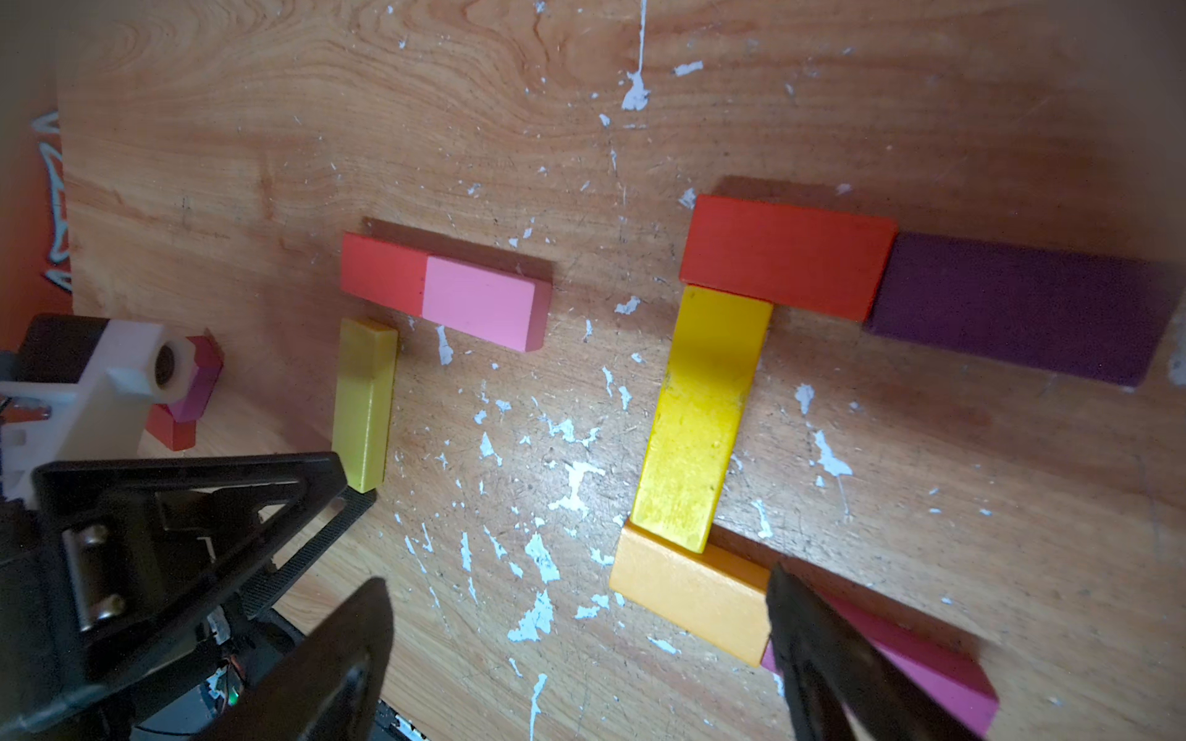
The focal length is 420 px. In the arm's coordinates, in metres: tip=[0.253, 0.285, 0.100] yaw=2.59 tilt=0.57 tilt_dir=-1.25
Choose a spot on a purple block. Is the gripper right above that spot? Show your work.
Purple block: pixel (1020, 307)
Where the gripper would land: (665, 484)
Gap right in the image ~ 0.094 m
Gap up in the image ~ 0.063 m
Image right, in the arm's axes = (cos(yaw), sin(yaw)) = (cos(2.59), sin(2.59)) = (-0.852, 0.524)
Image up, in the arm's axes = (-sin(yaw), cos(yaw)) = (-0.524, -0.852)
Move = gap right * image right + gap up * image up = 0.094 * (-0.852, 0.524) + 0.063 * (-0.524, -0.852) = (-0.113, -0.004) m
New position = tip + move = (0.253, 0.285) + (-0.113, -0.004) = (0.140, 0.281) m
Distance to move = sqrt((-0.113)**2 + (-0.004)**2) = 0.113 m
Lined up (within 0.02 m)? 0.113 >= 0.02, so no
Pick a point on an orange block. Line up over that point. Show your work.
Orange block: pixel (690, 598)
Where the gripper would land: (665, 484)
Gap right in the image ~ 0.011 m
Gap up in the image ~ -0.040 m
Image right, in the arm's axes = (cos(yaw), sin(yaw)) = (cos(2.59), sin(2.59)) = (-0.852, 0.524)
Image up, in the arm's axes = (-sin(yaw), cos(yaw)) = (-0.524, -0.852)
Move = gap right * image right + gap up * image up = 0.011 * (-0.852, 0.524) + (-0.040) * (-0.524, -0.852) = (0.012, 0.040) m
New position = tip + move = (0.253, 0.285) + (0.012, 0.040) = (0.265, 0.325) m
Distance to move = sqrt(0.012**2 + 0.040**2) = 0.042 m
Lined up to begin with (within 0.02 m)? 0.042 >= 0.02, so no
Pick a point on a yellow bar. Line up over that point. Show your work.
Yellow bar: pixel (703, 417)
Where the gripper would land: (665, 484)
Gap right in the image ~ 0.013 m
Gap up in the image ~ 0.027 m
Image right, in the arm's axes = (cos(yaw), sin(yaw)) = (cos(2.59), sin(2.59)) = (-0.852, 0.524)
Image up, in the arm's axes = (-sin(yaw), cos(yaw)) = (-0.524, -0.852)
Move = gap right * image right + gap up * image up = 0.013 * (-0.852, 0.524) + 0.027 * (-0.524, -0.852) = (-0.025, -0.016) m
New position = tip + move = (0.253, 0.285) + (-0.025, -0.016) = (0.228, 0.269) m
Distance to move = sqrt((-0.025)**2 + (-0.016)**2) = 0.030 m
Lined up to begin with (within 0.02 m)? 0.030 >= 0.02, so no
